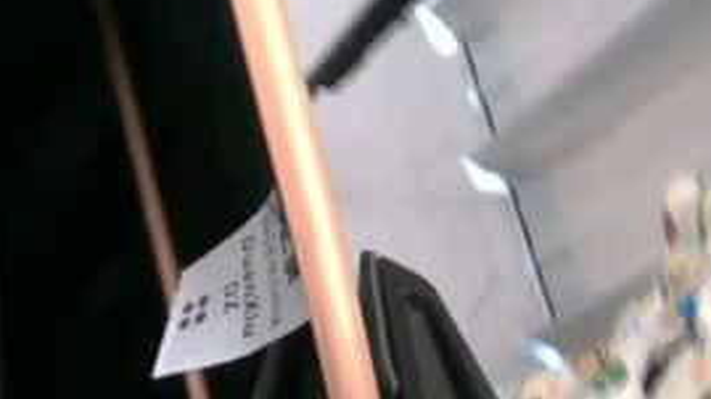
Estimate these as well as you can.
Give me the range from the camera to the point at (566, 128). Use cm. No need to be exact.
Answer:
176cm
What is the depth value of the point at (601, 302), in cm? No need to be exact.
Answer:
160cm
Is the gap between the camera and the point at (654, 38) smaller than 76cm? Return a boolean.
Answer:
false
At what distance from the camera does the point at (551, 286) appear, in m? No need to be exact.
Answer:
1.80m
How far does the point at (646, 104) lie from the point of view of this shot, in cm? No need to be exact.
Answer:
165cm
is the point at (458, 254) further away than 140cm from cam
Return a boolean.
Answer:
true
